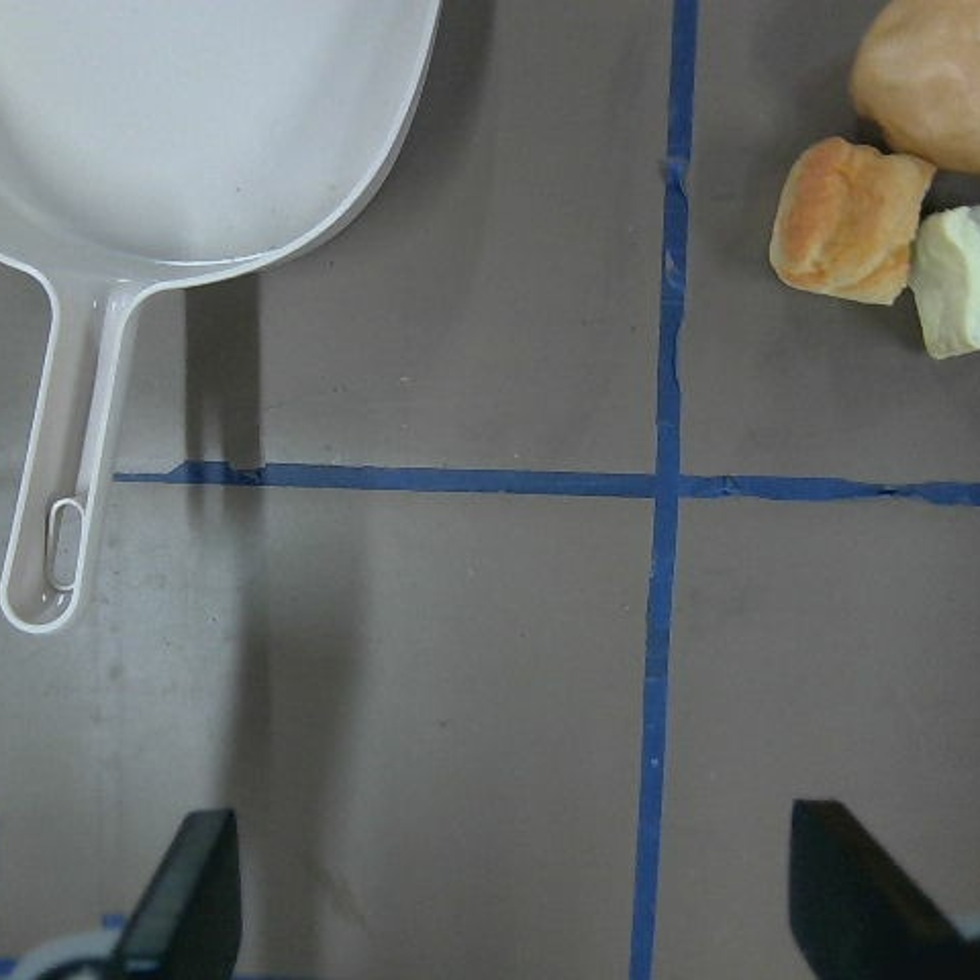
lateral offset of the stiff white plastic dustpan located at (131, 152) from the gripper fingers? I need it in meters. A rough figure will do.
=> left 0.12 m
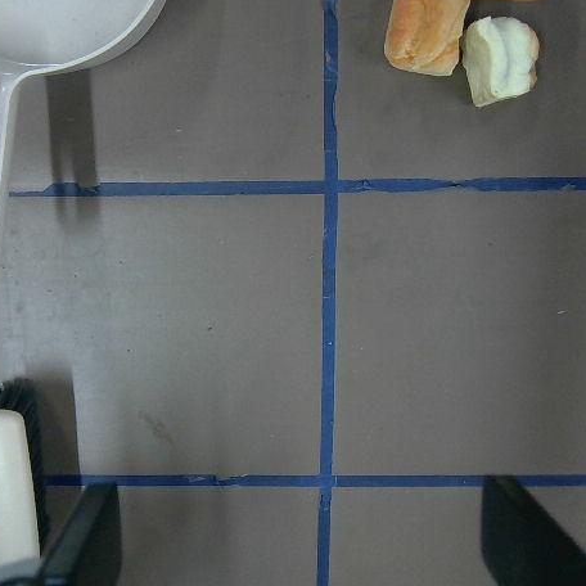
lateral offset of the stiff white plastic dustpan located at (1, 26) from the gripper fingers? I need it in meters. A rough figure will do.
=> left 0.19 m
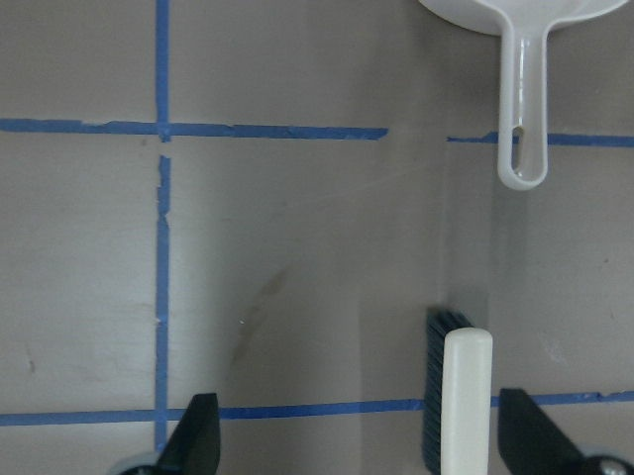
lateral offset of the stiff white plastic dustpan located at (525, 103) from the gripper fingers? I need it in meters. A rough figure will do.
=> right 0.13 m
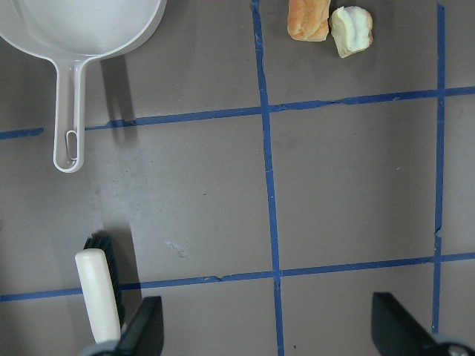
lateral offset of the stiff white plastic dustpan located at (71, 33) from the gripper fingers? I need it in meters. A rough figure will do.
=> left 0.23 m
